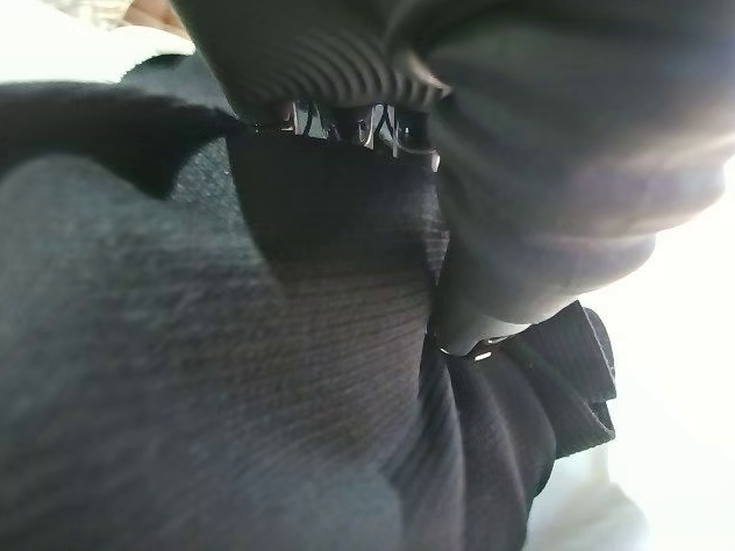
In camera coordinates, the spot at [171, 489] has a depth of 63 mm.
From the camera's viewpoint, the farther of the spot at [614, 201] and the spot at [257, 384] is the spot at [257, 384].
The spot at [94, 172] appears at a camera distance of 54 mm.
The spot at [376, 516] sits 67 mm from the camera.
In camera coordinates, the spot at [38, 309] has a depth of 62 mm.
